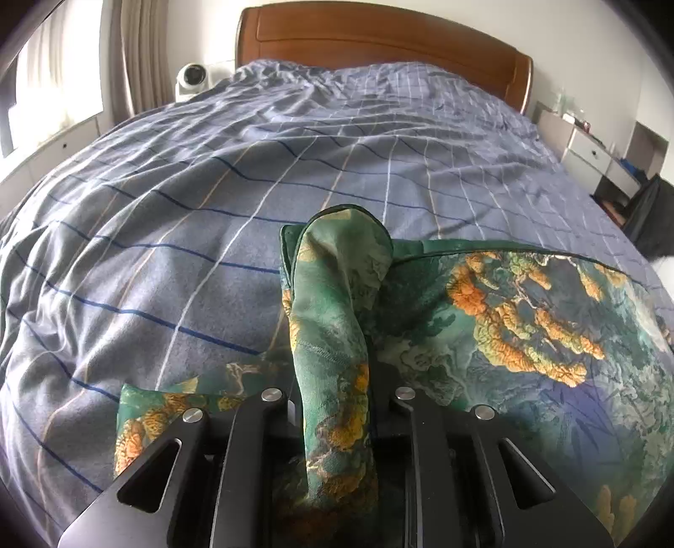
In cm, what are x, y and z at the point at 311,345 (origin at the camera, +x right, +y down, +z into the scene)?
(-0.8, 2.1, 8.2)

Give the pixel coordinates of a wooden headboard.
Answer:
[379,38]

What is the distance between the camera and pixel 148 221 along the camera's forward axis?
14.8 cm

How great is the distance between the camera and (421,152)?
0.311 meters

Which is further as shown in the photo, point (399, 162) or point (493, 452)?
point (399, 162)

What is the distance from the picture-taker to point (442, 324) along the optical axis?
0.128 m

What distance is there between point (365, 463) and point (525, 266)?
164mm

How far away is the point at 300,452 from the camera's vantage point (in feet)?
0.217

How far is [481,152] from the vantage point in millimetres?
438

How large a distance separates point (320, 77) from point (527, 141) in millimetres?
957

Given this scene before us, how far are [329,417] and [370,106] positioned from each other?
0.811 m

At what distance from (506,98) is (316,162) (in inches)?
65.06

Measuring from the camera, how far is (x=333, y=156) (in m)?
0.245

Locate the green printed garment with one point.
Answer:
(526, 320)

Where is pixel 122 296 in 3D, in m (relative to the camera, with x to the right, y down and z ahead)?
(-0.123, 0.009, 0.113)

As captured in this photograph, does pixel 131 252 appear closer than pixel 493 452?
No

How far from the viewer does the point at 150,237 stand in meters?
0.144

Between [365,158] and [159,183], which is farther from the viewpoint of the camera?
[365,158]

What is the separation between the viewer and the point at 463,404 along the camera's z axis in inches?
3.93
